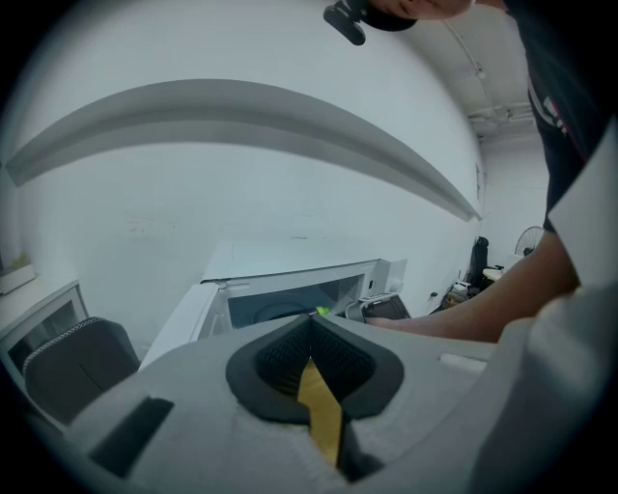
1. What's the extra depth of pixel (284, 183) beyond pixel (250, 316)?
1) 22.3 centimetres
2) 15.2 centimetres
3) 10.4 centimetres
4) 7.1 centimetres
2
2. depth of pixel (365, 204)
1) 70.4 centimetres
2) 49.2 centimetres
3) 100.6 centimetres
1
3. What's the distance from my viewpoint to pixel (283, 223)?
1) 84.3 centimetres
2) 56.2 centimetres
2
4. Pixel (261, 166) is how far from the camera?
1) 48.7 centimetres
2) 27.1 centimetres
1
5. Depth reading at pixel (226, 222)?
1) 47.7 centimetres
2) 19.2 centimetres
3) 75.1 centimetres
4) 30.3 centimetres
1
6. Depth estimate for pixel (402, 166), please.
1) 77.2 centimetres
2) 118.4 centimetres
1
7. Give me the direct distance from pixel (250, 316) to pixel (402, 166).
1) 75.9 centimetres
2) 52.0 centimetres
3) 35.6 centimetres
4) 110.9 centimetres
4
